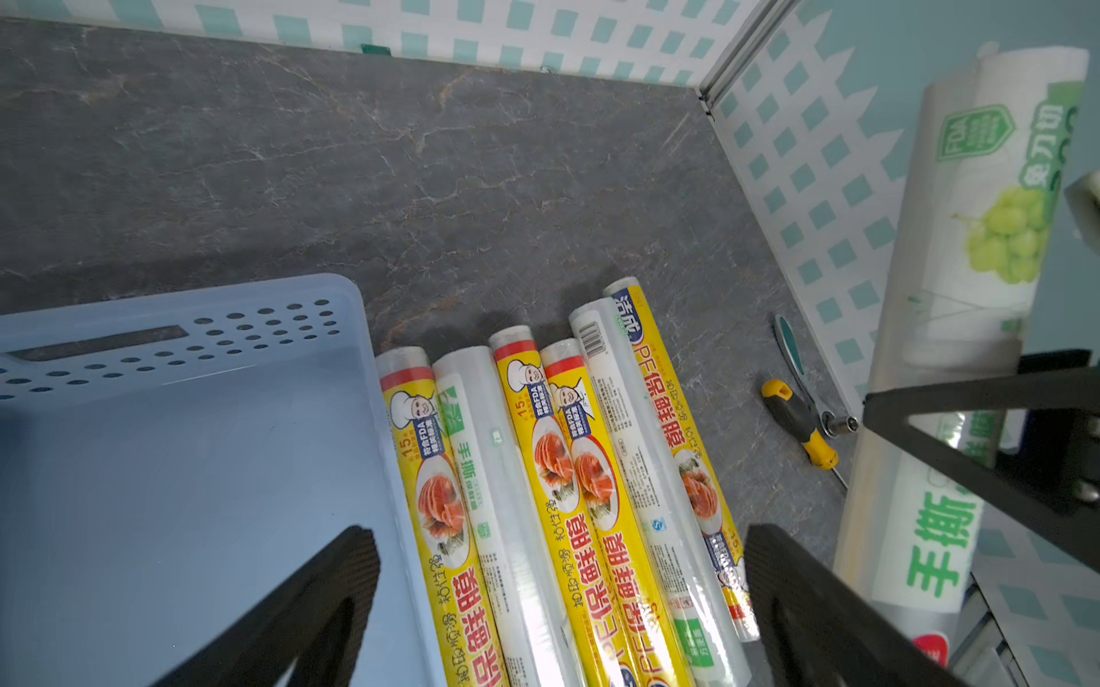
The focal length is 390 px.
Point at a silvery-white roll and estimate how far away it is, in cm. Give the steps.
Pixel: (517, 566)
Edge pixels: (473, 530), (537, 514)
Size in the image = sqrt((537 - 473)**2 + (530 - 514)**2) = 66 px
Real size ~ 4.5 cm
Depth = focal length * real size / size in the image = 390 * 4.5 / 66 = 26.6 cm
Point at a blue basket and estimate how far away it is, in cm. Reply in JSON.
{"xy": [196, 445], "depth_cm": 24.8}
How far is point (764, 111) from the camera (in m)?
0.607
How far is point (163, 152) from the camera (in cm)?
30.5
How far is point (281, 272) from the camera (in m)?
0.306
